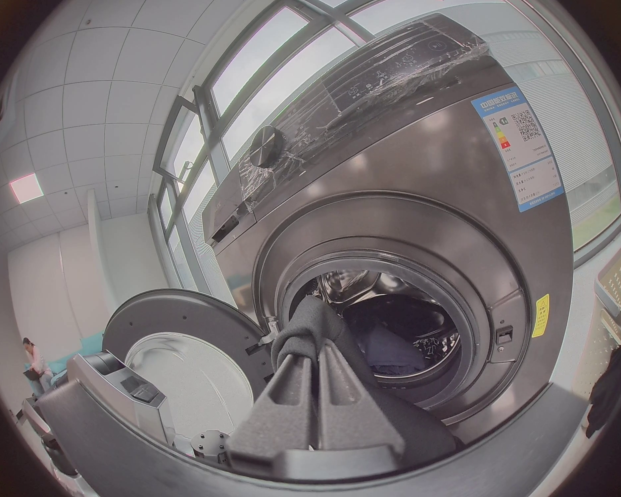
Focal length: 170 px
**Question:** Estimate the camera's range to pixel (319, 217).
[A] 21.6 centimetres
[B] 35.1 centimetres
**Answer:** A

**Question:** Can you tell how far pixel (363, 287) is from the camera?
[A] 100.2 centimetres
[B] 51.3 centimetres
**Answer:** B

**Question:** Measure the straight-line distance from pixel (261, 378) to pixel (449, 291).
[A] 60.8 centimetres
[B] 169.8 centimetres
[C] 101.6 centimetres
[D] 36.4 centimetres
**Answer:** D

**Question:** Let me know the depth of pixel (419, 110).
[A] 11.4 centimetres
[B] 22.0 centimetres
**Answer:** A

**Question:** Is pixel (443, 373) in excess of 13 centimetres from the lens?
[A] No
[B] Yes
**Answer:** B

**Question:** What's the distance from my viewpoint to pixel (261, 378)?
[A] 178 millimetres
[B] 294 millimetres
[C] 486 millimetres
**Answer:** B

